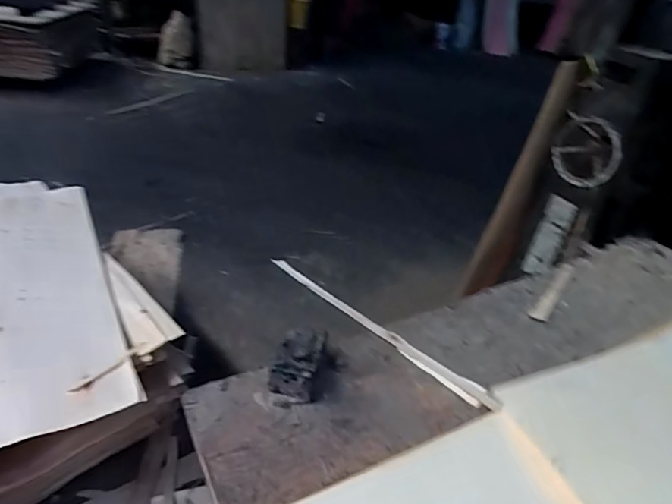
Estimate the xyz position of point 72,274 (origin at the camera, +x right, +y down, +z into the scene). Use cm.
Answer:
(-80.2, 6.8, 141.9)

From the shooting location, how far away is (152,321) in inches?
51.62

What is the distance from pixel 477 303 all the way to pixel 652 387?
0.327m

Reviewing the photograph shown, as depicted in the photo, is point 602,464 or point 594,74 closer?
point 602,464

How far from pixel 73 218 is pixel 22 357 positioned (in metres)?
0.677

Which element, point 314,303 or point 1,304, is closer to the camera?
point 1,304

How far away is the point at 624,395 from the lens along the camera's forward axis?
27.87 inches

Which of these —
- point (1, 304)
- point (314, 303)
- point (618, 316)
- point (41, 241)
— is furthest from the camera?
point (314, 303)

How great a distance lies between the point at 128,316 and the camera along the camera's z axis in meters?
1.322

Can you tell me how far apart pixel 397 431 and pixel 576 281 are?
0.578 meters

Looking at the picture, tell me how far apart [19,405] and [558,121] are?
1413 millimetres

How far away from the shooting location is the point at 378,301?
7.662 feet

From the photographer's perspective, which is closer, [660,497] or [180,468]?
[660,497]

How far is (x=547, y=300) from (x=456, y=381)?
0.321 m

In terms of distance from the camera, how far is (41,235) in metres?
1.560

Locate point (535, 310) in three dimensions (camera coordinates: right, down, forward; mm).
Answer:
(400, 117, 937)

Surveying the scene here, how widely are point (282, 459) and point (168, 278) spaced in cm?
165.7

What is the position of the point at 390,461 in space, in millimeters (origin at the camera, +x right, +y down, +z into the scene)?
(76, 287, 640)

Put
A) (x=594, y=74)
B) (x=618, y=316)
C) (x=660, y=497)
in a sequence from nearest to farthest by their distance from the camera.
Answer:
(x=660, y=497)
(x=618, y=316)
(x=594, y=74)

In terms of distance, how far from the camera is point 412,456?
25.22 inches

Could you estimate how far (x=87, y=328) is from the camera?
1.252 metres

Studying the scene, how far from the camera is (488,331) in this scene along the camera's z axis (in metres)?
0.889

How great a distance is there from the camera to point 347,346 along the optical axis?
0.817 meters
